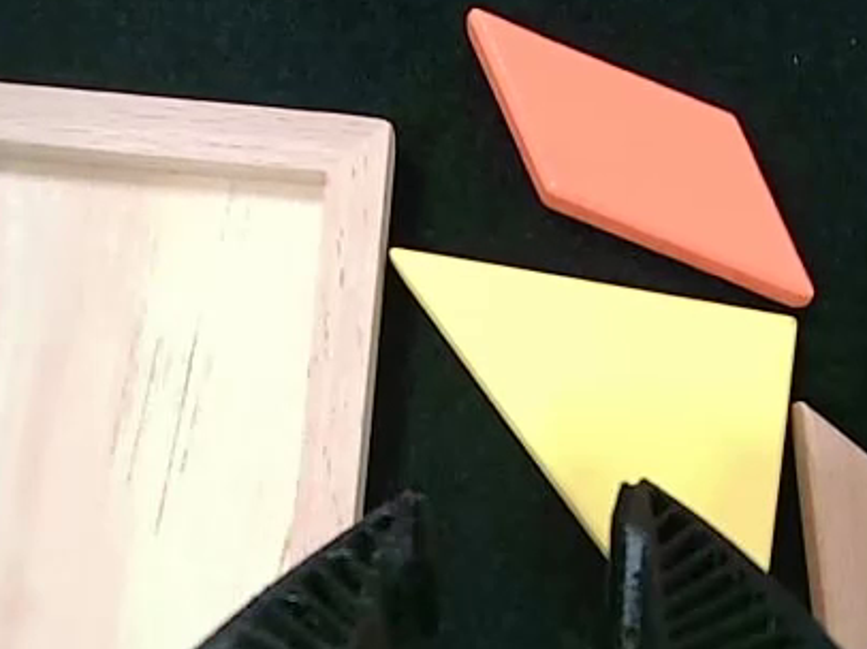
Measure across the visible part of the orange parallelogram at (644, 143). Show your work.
True span ≈ 2.7 cm
Edge pixels: (608, 231), (667, 89)
Span in pixels = √((667 − 608)² + (231 − 89)²) = 154 px
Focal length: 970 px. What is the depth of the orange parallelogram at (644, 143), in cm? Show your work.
Distance from the camera = focal length × true span / span in pixels = 970 × 2.7 / 154 = 17.0 cm
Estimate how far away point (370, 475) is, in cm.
16.4
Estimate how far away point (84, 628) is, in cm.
15.8
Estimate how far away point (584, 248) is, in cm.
17.1
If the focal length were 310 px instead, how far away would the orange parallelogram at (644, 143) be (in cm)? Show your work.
Distance from the camera = focal length × true span / span in pixels = 310 × 2.7 / 154 = 5.4 cm
